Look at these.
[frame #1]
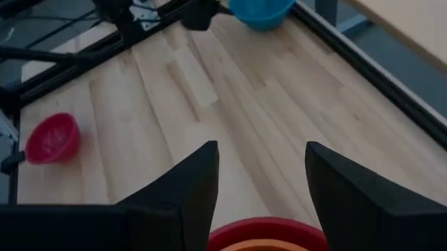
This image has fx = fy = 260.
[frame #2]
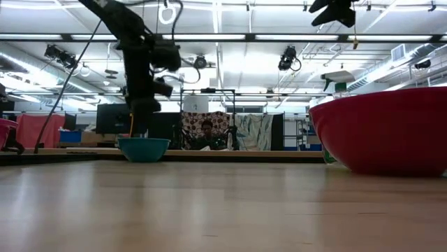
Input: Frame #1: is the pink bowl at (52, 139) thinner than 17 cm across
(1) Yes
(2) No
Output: 1
